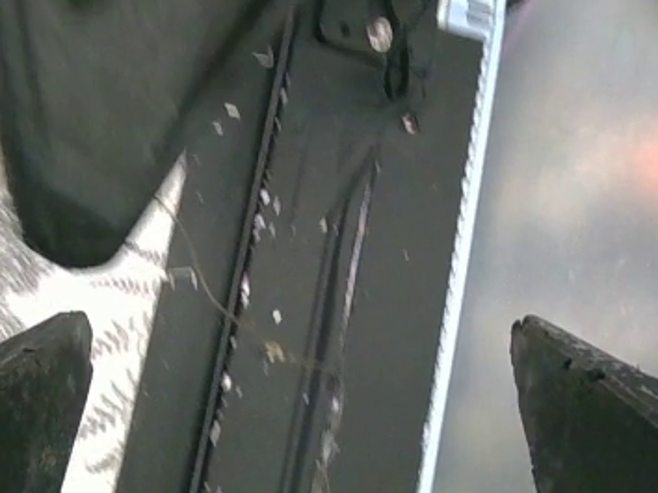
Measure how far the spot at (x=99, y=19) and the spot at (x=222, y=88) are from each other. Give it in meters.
Around 0.02 m, point to point.
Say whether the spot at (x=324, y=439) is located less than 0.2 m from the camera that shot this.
No
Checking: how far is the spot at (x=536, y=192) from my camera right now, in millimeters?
Estimated at 453 mm.
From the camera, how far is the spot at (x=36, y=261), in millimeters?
Roughly 348 mm.
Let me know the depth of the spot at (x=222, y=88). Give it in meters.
Around 0.10 m.
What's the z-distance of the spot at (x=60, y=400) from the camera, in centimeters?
Approximately 13 cm.
